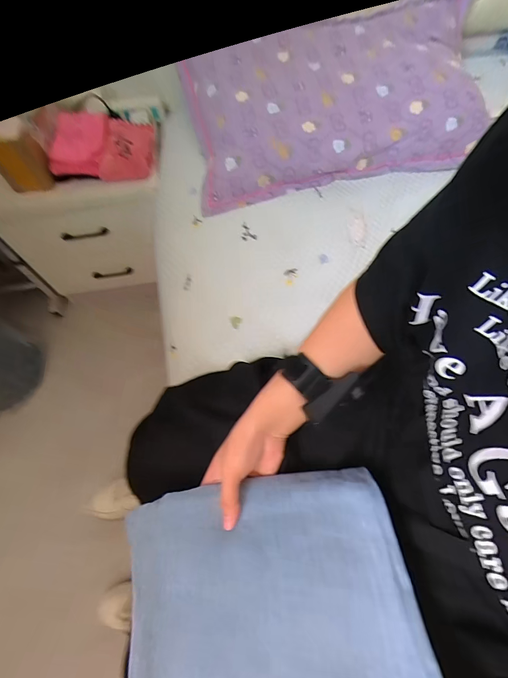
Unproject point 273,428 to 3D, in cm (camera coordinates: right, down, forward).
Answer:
(2.1, 9.9, 36.8)

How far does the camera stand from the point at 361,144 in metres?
0.675

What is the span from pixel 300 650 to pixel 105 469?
89.1 centimetres

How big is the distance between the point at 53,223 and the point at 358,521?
3.099 feet

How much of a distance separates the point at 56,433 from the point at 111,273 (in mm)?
531

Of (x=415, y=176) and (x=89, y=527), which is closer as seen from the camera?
(x=415, y=176)

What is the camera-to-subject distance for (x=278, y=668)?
0.919 ft

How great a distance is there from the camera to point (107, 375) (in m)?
1.154

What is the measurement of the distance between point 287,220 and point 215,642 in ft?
2.187

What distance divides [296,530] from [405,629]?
11.7 centimetres

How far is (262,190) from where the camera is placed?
2.305ft

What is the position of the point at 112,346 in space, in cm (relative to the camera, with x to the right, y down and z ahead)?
(-49.5, 2.7, 115.6)

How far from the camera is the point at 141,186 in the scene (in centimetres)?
78.4

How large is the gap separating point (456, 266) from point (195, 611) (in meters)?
0.379

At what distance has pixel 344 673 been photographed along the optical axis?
278 millimetres

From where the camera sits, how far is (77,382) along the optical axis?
1.121 meters

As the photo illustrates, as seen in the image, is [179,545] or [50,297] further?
[50,297]

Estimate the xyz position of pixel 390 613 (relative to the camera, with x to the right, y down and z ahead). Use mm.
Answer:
(122, 245, 295)

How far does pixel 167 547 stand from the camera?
0.341 meters

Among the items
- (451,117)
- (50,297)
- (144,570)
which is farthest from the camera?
(50,297)

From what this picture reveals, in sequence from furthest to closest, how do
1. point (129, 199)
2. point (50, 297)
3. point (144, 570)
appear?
point (50, 297), point (129, 199), point (144, 570)

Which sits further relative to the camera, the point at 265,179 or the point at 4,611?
the point at 4,611

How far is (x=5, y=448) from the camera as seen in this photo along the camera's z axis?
96.1 centimetres
